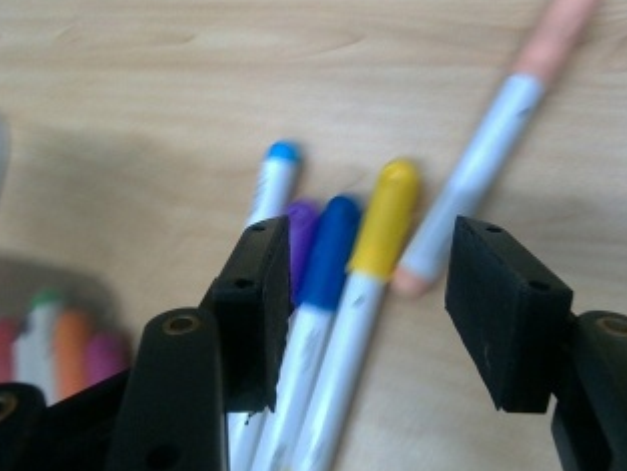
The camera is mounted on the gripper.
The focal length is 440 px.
What's nearer the camera in this picture, the spot at (15, 361) or the yellow marker at pixel (375, 243)? yellow marker at pixel (375, 243)
Okay, the spot at (17, 39) versus the spot at (393, 157): which one's closer to the camera? spot at (393, 157)
What's the camera's distance to the spot at (595, 187) in centimeters? 15.1
Tell me the distance from the camera to the spot at (339, 159). Answer in centimeters. 19.3
Camera distance of the spot at (537, 53) in centimeters? 15.2
Distance of the spot at (333, 343) from the lens in centimeters? 16.6
